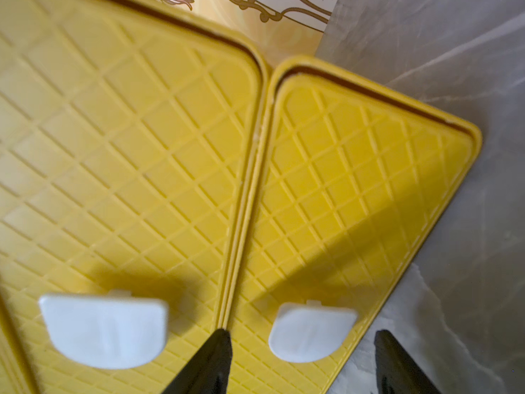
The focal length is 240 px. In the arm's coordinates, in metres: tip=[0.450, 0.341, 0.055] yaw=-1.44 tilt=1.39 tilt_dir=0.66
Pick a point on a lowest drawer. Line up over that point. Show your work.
Lowest drawer: pixel (354, 176)
Spot straight below the gripper: (297, 341)
Offset right in the picture ≈ 0.051 m
Offset up in the picture ≈ 0.040 m
Picture right, in the arm's axes = (cos(yaw), sin(yaw)) = (cos(-1.44), sin(-1.44)) = (0.130, -0.991)
Picture up, in the arm's axes = (-sin(yaw), cos(yaw)) = (0.991, 0.130)
Move = offset right · picture right + offset up · picture up = 0.051 · (0.130, -0.991) + 0.040 · (0.991, 0.130) = (0.046, -0.045) m
New position = tip + move = (0.450, 0.341) + (0.046, -0.045) = (0.496, 0.296) m
Distance to move = √(0.046² + (-0.045)²) = 0.064 m
Lined up before moving (within 0.02 m)? 0.064 ≥ 0.02, so no
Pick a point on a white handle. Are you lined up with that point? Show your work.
White handle: pixel (312, 331)
Spot straight below the gripper: (297, 341)
Offset right in the picture ≈ 0.003 m
Offset up in the picture ≈ 0.004 m
Picture right, in the arm's axes = (cos(yaw), sin(yaw)) = (cos(-1.44), sin(-1.44)) = (0.130, -0.991)
Picture up, in the arm's axes = (-sin(yaw), cos(yaw)) = (0.991, 0.130)
Move = offset right · picture right + offset up · picture up = 0.003 · (0.130, -0.991) + 0.004 · (0.991, 0.130) = (0.004, -0.002) m
New position = tip + move = (0.450, 0.341) + (0.004, -0.002) = (0.454, 0.339) m
Distance to move = √(0.004² + (-0.002)²) = 0.004 m
Lined up (within 0.02 m)? 0.004 < 0.02, so yes
